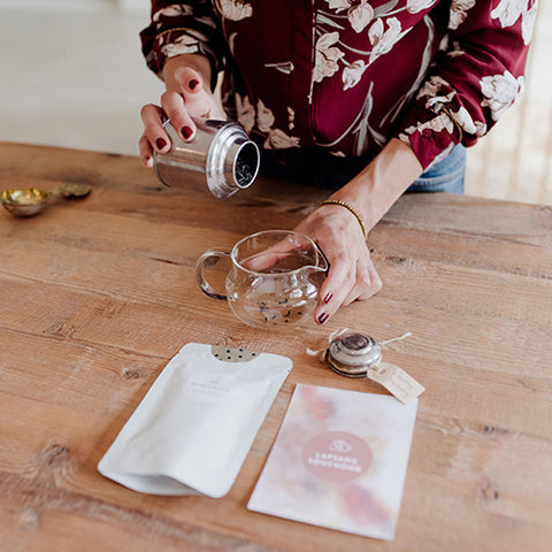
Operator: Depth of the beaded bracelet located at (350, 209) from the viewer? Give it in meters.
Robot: I'd say 1.10 meters.
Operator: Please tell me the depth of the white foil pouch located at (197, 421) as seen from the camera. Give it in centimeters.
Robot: 87 centimeters.
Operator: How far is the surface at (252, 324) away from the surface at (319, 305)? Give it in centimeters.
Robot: approx 7 centimeters
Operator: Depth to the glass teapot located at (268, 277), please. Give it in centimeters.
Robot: Estimated at 97 centimeters.
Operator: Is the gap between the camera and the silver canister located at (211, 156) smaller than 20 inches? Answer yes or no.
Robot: no
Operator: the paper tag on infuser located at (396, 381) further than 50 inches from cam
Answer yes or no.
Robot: no
